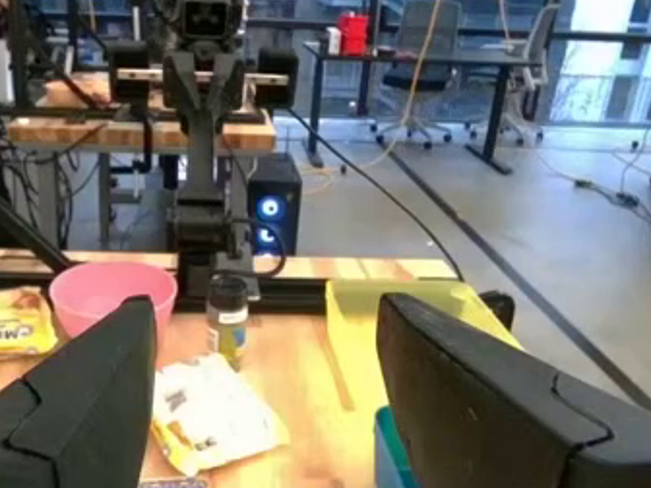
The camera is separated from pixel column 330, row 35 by 4.40 meters.
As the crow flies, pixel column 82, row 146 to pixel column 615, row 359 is 2.02 meters.
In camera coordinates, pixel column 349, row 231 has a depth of 3.40 meters.
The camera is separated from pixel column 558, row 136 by 5.27 meters.
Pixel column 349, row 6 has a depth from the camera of 4.56 meters.
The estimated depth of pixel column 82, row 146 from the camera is 1.73 meters.
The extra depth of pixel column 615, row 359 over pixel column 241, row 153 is 0.71 meters.
